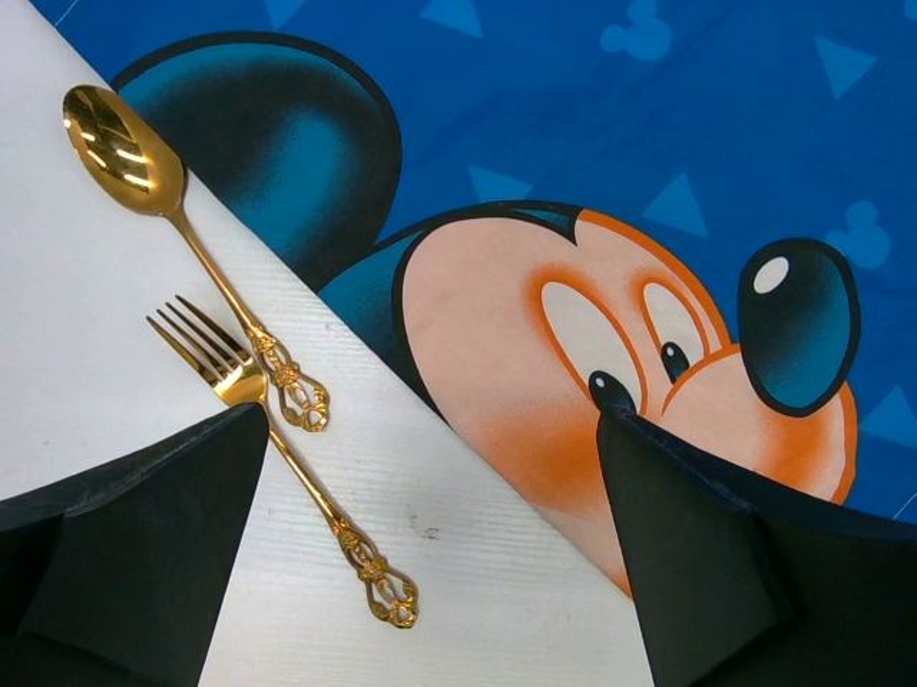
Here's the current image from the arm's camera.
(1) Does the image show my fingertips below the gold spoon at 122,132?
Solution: yes
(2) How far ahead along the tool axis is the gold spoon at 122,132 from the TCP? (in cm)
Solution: 17.0cm
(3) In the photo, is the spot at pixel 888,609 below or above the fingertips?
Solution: below
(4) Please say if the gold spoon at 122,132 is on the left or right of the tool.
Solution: left
